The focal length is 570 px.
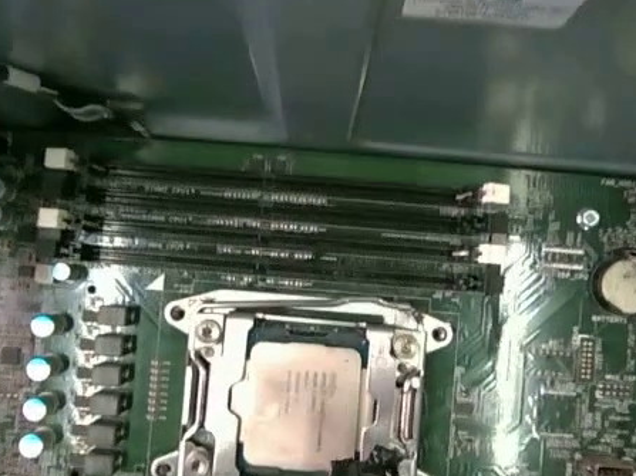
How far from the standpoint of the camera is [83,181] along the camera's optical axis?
200 mm

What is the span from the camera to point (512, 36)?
0.381ft

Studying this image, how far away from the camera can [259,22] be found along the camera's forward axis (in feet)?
0.395

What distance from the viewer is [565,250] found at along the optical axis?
0.683 ft

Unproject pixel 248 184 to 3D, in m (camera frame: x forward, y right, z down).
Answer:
(0.208, -0.025, -0.020)

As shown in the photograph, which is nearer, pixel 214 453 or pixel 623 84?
pixel 623 84

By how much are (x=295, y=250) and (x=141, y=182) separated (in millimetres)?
61

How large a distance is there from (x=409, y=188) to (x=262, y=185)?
53 millimetres

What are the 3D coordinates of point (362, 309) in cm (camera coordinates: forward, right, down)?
(20.3, 1.6, 2.6)

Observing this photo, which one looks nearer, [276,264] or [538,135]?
[538,135]

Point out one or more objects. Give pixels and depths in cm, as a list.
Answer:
- round coin battery (625, 284): 20.1 cm
- cpu (299, 405): 19.4 cm
- square metal-framed socket (404, 385): 19.7 cm

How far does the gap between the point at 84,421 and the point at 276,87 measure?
0.137 meters

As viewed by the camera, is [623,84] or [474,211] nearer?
[623,84]

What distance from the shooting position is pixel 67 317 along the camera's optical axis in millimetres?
205

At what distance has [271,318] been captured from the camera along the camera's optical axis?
0.200 meters

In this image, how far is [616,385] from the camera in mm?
204

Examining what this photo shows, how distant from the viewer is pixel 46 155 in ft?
0.629

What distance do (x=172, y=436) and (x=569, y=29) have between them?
17.6 cm
